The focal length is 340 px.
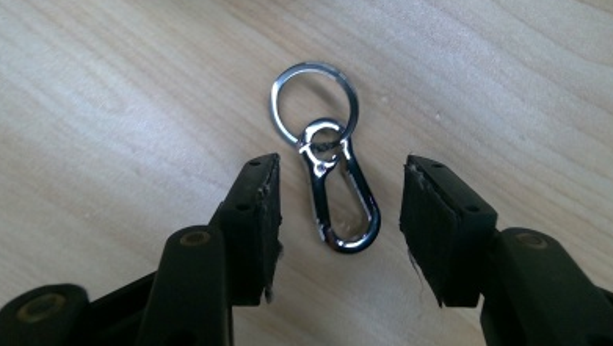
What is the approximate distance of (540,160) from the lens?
0.12 m

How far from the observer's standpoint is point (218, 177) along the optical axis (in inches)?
4.83

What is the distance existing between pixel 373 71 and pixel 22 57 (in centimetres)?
11.8

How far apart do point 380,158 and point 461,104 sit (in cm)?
3.5

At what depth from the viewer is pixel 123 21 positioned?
11.3cm

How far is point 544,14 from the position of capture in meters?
0.11

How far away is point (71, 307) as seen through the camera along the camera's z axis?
2.14 inches

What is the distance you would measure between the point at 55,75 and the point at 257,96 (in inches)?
2.68

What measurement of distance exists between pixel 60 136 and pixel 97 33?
0.04 m

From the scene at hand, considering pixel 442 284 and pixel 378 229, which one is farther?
pixel 378 229

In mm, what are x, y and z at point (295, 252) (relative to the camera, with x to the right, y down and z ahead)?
(-4, 30, 129)

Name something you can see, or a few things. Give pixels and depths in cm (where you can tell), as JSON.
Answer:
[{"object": "clip", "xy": [339, 198], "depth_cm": 12.5}, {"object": "ring", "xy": [314, 100]}]

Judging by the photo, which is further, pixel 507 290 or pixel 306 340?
pixel 306 340

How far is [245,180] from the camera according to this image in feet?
0.28

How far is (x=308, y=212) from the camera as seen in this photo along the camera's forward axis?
12.6 centimetres

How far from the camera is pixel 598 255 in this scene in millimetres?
131

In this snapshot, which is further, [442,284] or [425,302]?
[425,302]

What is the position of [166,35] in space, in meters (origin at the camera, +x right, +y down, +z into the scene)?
(-0.046, -0.046, 0.114)
